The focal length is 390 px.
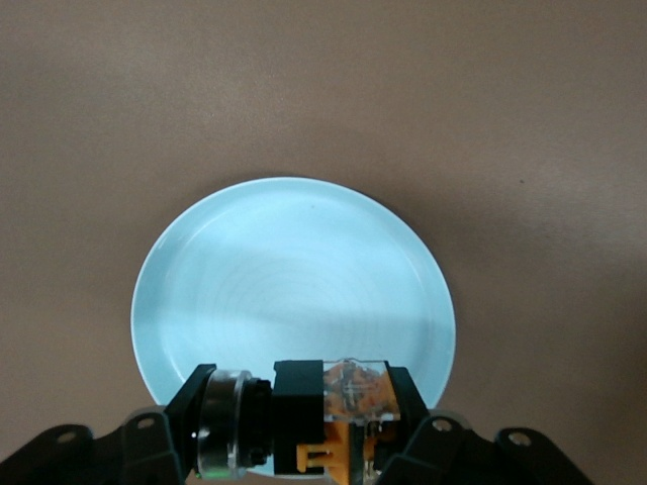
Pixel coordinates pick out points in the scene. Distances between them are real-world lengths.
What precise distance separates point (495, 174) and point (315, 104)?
107mm

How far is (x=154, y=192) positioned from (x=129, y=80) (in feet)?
0.20

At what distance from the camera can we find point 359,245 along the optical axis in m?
0.22

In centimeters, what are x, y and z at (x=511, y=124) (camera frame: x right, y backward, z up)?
(10.0, -21.1, 6.6)

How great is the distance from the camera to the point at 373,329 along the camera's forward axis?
234 millimetres

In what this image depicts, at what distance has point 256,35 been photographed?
206 millimetres

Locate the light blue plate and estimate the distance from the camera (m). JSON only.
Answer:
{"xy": [293, 272], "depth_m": 0.229}

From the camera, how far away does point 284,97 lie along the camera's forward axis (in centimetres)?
21.2

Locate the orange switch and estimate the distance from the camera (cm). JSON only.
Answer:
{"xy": [334, 417], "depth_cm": 11.6}

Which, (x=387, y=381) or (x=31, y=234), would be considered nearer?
(x=387, y=381)

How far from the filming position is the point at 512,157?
0.21m

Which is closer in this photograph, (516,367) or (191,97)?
(191,97)

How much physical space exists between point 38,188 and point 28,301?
0.07m

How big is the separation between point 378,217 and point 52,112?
19.2 cm

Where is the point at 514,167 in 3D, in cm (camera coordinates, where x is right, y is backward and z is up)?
(10.4, -21.7, 4.4)

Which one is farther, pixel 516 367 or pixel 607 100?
pixel 516 367

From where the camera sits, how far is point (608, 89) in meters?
0.20

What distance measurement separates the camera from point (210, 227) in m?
0.22

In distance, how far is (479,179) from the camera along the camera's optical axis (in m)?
0.22
